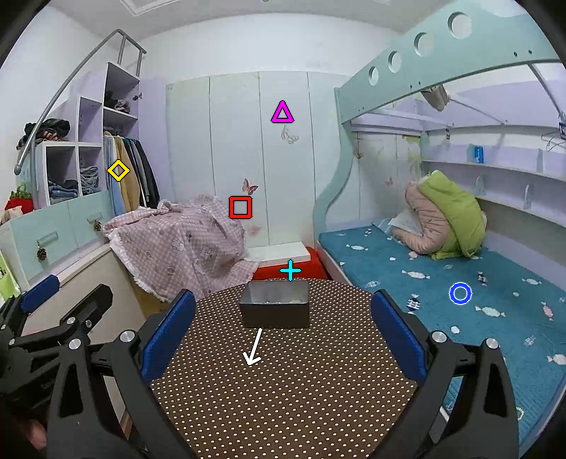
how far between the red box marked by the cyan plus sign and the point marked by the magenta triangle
The distance from the red box marked by the cyan plus sign to the point marked by the magenta triangle is 4 ft.
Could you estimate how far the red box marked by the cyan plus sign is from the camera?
From the look of it, the red box marked by the cyan plus sign is 5 ft from the camera.
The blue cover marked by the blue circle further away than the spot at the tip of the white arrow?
yes
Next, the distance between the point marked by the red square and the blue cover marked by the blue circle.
The straight-line distance between the point marked by the red square and the blue cover marked by the blue circle is 5 ft.
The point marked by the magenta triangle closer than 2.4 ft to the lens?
no
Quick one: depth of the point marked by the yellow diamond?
In this image, the depth of the point marked by the yellow diamond is roughly 3 ft.
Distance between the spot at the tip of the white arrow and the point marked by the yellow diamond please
Between the spot at the tip of the white arrow and the point marked by the yellow diamond, the distance is 4 ft.
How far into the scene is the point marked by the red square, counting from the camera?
Along the camera's viewing axis, the point marked by the red square is 6 ft out.
